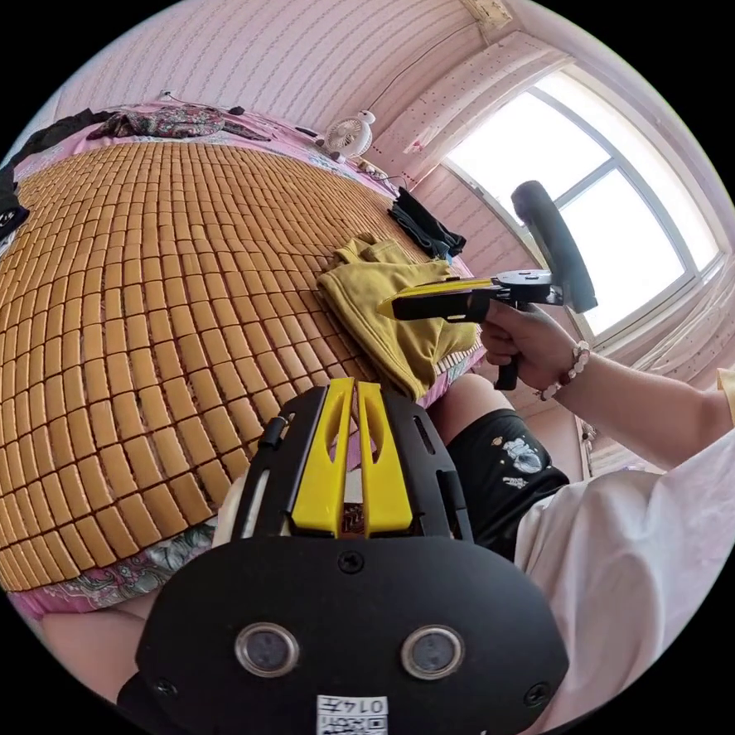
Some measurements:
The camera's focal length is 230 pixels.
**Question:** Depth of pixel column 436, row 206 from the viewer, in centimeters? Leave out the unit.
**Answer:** 137.2

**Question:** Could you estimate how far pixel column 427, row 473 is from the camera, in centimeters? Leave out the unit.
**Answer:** 7.2

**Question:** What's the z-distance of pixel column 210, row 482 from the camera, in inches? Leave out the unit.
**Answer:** 5.0

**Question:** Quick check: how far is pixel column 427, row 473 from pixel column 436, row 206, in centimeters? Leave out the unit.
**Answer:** 180.1

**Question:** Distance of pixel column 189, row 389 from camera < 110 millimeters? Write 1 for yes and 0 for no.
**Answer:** 0

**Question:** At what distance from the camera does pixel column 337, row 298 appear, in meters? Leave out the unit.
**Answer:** 0.263

